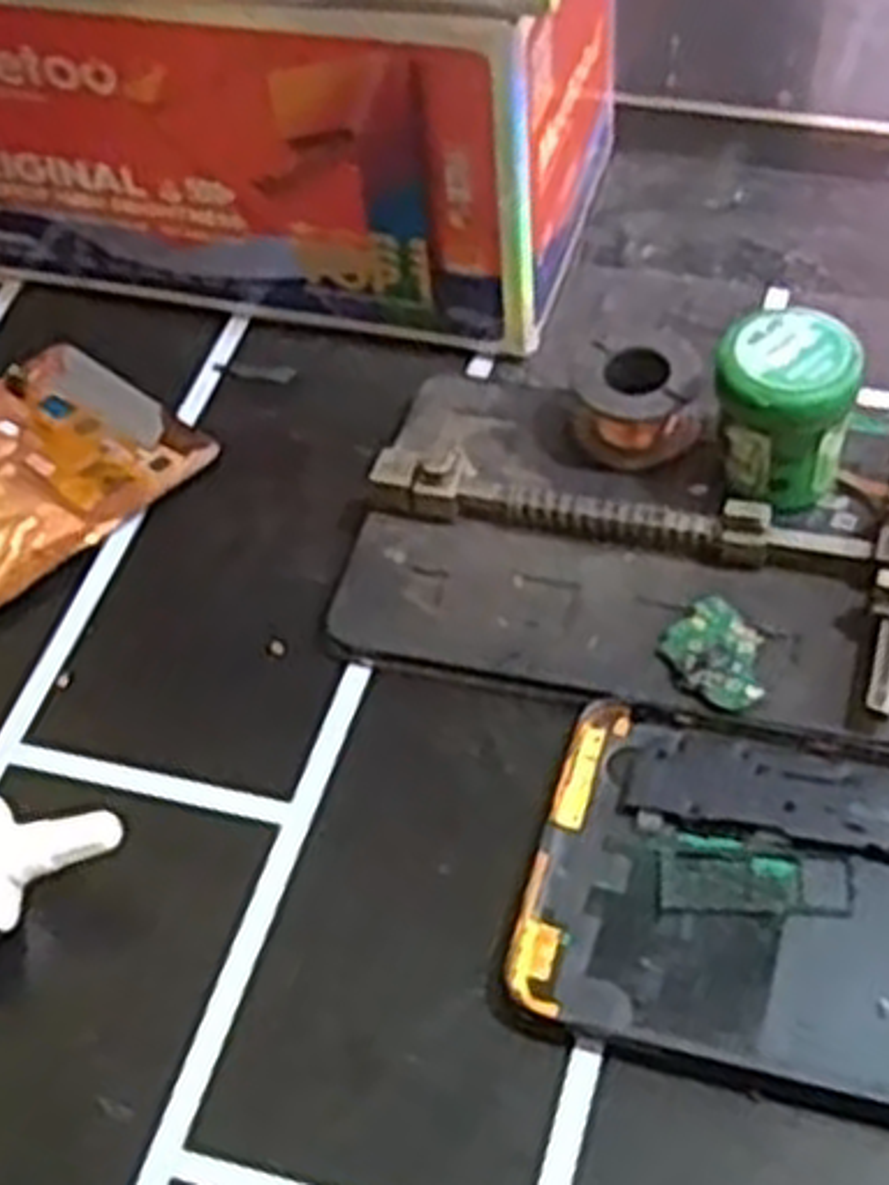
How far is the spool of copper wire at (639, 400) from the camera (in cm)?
38.8
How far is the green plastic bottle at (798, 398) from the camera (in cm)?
36.9
